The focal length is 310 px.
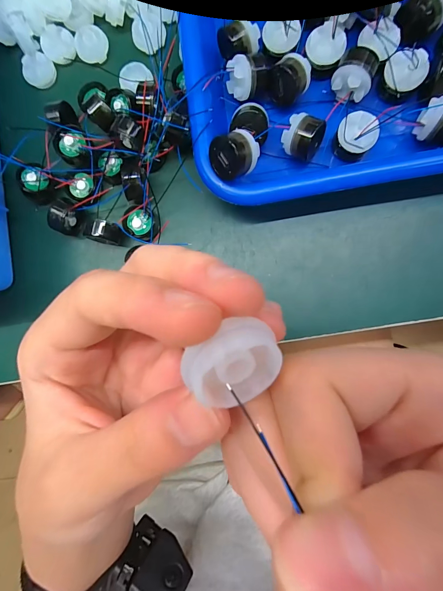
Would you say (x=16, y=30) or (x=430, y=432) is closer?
(x=430, y=432)

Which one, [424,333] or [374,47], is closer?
[374,47]

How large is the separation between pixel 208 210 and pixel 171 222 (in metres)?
0.025

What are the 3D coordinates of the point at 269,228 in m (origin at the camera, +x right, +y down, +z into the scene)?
(0.030, -0.041, 0.189)

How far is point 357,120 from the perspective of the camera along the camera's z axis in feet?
0.538

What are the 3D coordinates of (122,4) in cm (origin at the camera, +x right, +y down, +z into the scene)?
(-6.2, -18.3, 19.4)

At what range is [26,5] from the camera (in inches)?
7.61

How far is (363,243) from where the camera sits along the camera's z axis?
183 mm

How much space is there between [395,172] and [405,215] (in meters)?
0.038

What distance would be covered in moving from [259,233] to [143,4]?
0.164m

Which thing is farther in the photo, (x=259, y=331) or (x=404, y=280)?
(x=404, y=280)

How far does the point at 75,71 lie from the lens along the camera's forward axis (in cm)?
21.0

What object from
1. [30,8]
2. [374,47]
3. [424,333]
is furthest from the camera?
[424,333]

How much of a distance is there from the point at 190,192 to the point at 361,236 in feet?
0.358

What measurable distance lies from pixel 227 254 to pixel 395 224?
0.329ft

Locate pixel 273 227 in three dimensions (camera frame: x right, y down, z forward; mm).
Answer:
(32, -42, 189)

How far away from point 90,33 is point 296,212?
17.6cm

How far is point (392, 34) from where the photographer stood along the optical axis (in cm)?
16.5

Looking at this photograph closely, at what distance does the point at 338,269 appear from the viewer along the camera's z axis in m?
0.183

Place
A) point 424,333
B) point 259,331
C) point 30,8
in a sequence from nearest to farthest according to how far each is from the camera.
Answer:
point 259,331, point 30,8, point 424,333

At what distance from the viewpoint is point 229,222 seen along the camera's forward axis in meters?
0.193

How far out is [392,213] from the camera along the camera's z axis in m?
0.181

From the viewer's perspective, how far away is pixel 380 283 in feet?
0.600
